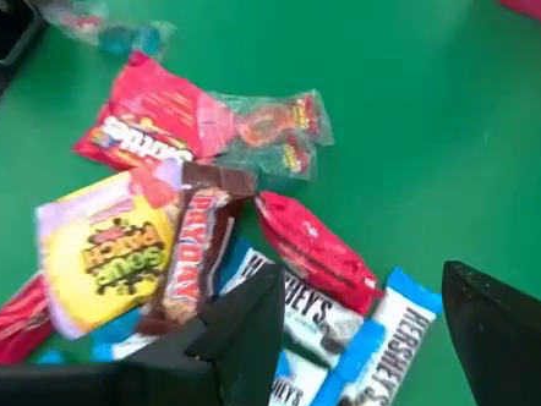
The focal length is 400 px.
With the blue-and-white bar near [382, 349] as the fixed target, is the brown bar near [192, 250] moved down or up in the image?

down

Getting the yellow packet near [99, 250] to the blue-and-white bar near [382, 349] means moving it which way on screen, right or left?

right

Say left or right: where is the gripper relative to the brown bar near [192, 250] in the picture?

right

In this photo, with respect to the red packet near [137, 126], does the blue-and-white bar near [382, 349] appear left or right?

right

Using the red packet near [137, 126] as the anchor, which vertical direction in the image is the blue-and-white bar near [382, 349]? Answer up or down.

down

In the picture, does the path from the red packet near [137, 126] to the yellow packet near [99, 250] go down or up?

down

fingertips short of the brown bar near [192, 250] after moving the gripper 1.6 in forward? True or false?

True.

